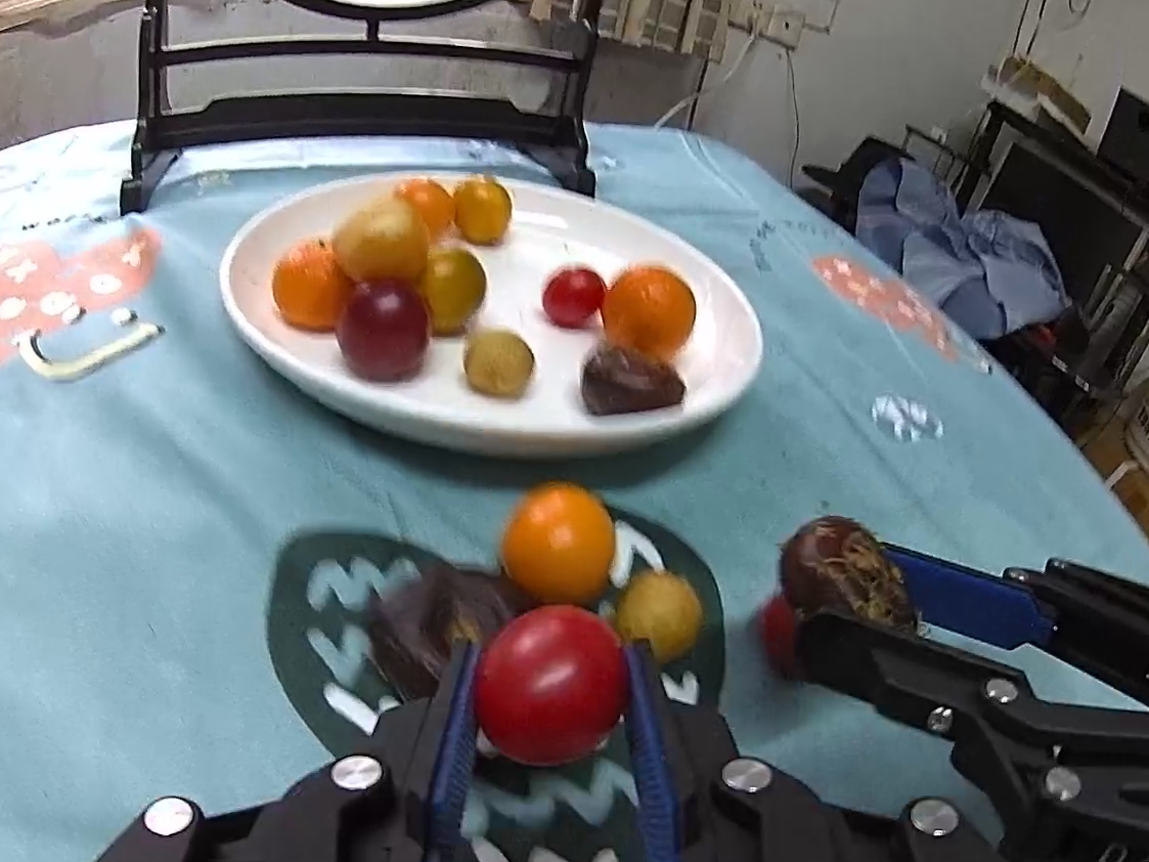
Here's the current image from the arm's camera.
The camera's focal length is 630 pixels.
Q: Which direction should the red tomato @ (550, 684) be pushed, toward the camera or away from the camera, so it ends up the same distance from the lens as the orange fruit @ (562, 535)? Answer in JSON.
A: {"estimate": "away from the camera"}
Q: If the two were slid sideways, each keeping its distance from the camera, until they overlapped in the picture, which of the red tomato @ (550, 684) or the orange fruit @ (562, 535) would be partly hidden? Answer in JSON.
A: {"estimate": "the orange fruit"}
